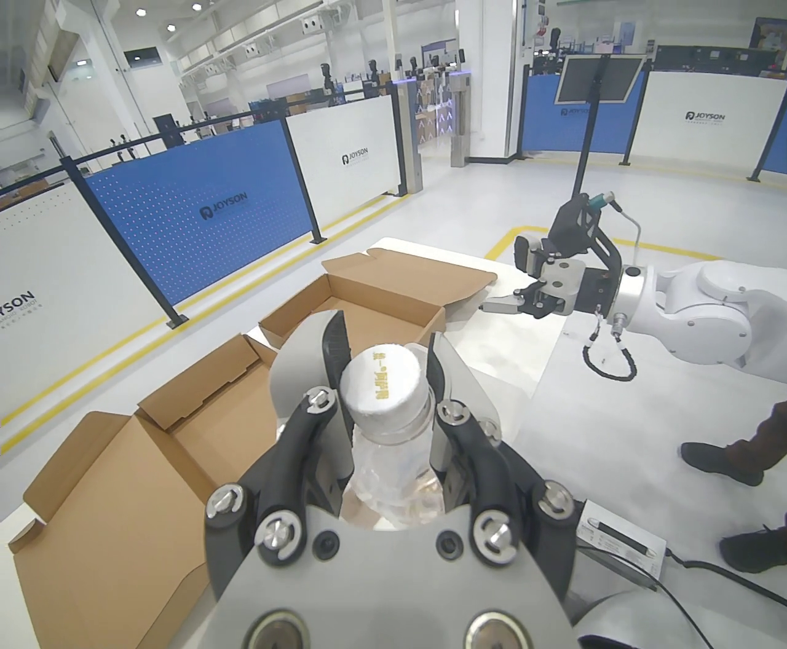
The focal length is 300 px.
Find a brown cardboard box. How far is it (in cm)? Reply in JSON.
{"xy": [391, 296], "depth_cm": 63.9}
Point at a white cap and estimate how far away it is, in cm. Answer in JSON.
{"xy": [383, 388], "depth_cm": 10.9}
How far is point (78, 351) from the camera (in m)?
1.80
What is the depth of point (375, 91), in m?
2.86
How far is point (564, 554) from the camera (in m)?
0.06
